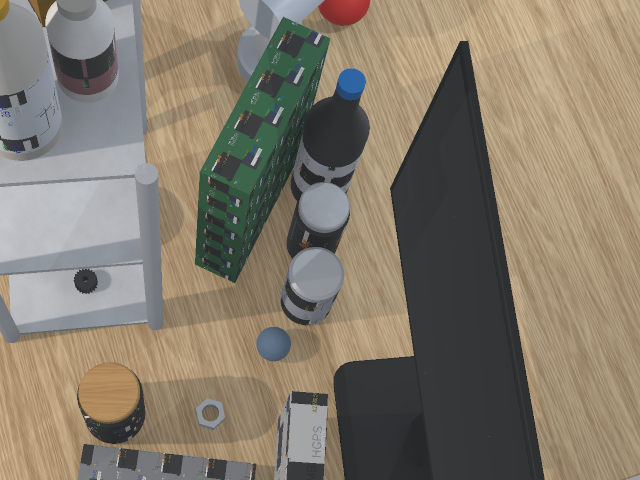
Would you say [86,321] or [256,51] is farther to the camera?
[256,51]

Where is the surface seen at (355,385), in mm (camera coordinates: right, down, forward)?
(44, 181, 1420)

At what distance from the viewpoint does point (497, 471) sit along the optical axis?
103.0cm

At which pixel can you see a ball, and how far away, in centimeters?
[273, 344], 139.1 centimeters

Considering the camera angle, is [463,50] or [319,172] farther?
[319,172]

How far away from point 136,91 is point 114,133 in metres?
0.04

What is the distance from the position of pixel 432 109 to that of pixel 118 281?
487mm

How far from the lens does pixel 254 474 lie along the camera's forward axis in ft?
4.44

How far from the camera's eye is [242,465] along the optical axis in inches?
53.31

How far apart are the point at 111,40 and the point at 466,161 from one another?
13.60 inches

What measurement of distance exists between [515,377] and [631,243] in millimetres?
641

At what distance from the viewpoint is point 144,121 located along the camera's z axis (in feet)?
4.83

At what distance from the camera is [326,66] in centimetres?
157.2

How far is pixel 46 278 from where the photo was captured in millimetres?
1420

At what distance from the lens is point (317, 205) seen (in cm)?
134.6

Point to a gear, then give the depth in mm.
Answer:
(88, 278), 1408 mm

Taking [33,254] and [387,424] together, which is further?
[387,424]

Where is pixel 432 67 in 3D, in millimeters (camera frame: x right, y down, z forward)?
(156, -240, 1591)

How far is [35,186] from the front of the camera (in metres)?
1.21
